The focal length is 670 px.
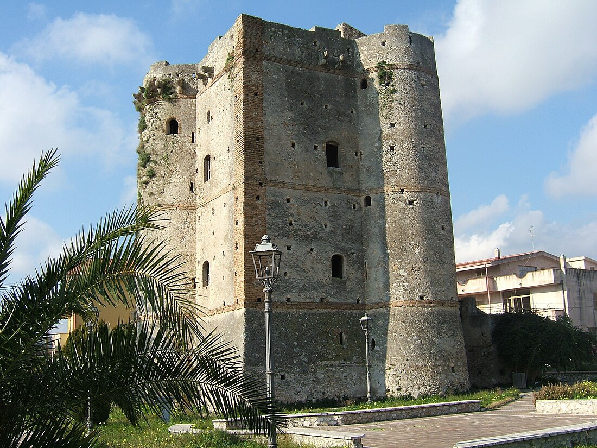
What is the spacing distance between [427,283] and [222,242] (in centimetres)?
739

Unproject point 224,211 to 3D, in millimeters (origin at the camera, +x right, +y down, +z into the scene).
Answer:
(-2613, -444, 23875)

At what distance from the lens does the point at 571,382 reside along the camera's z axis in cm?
2566

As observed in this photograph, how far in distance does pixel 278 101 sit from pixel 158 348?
17333 mm

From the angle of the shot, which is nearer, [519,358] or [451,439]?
[451,439]

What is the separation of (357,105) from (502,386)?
12478 mm

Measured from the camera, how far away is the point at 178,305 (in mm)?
7352

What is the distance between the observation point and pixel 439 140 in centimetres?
2517

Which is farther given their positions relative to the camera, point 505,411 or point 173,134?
point 173,134

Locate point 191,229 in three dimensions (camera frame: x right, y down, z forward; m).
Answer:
(-4.26, 0.22, 26.81)

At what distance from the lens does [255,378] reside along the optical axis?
2056 centimetres

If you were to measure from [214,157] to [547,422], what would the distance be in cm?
1516

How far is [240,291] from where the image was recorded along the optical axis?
21906 mm

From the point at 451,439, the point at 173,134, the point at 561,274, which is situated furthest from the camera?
the point at 561,274

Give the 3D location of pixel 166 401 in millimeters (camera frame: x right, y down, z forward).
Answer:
(-1450, 1947, 7371)

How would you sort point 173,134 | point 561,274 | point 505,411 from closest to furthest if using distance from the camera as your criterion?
point 505,411, point 173,134, point 561,274

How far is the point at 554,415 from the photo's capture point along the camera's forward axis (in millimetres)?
16641

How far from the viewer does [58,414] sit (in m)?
7.06

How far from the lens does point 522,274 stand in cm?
4138

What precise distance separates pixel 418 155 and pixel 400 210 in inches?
85.0

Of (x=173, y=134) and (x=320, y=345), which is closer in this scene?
(x=320, y=345)

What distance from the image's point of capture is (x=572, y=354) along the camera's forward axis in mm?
26750

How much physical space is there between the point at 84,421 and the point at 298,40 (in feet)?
63.9
